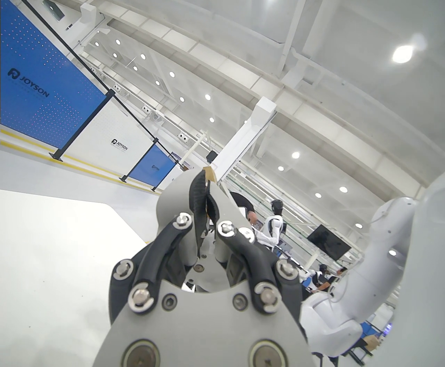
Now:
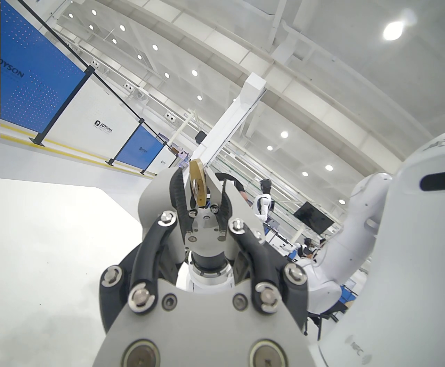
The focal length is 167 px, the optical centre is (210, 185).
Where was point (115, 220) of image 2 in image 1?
[119, 239]
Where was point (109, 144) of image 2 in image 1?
[124, 161]
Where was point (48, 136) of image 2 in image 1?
[67, 152]
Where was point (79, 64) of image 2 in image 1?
[101, 87]
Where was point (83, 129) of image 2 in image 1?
[101, 146]
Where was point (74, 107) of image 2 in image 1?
[93, 126]
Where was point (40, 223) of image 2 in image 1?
[43, 239]
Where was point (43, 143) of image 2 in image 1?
[62, 158]
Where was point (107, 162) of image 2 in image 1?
[121, 178]
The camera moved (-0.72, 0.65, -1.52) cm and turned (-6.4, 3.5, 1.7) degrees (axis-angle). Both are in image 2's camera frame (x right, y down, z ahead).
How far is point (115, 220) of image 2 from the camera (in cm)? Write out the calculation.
Same point in image 1: (119, 239)
Lens distortion: small
Without the rotation = (119, 239) rotated by (6.4, -3.5, -1.7) degrees = (110, 223)
Disparity in x = 110 - 115 = -5 px, too small to triangulate
Estimated depth ≈ 56.0 cm
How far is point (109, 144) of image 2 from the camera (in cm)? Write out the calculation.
Same point in image 1: (124, 161)
Lens distortion: small
Without the rotation = (124, 161) rotated by (6.4, -3.5, -1.7) degrees = (108, 143)
Disparity in x = 108 - 109 = -1 px, too small to triangulate
Estimated depth ≈ 305.7 cm
